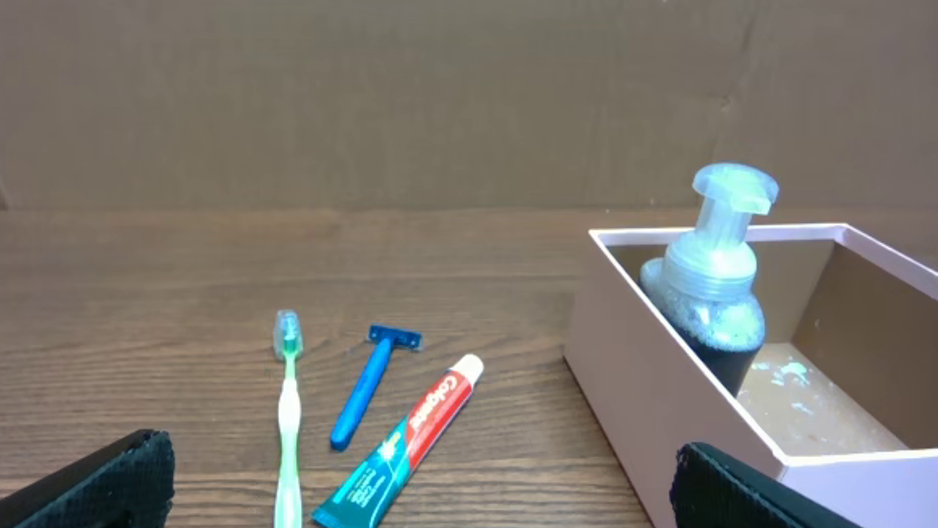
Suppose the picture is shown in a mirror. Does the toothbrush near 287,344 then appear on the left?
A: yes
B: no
B
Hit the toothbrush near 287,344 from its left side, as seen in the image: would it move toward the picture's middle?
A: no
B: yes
B
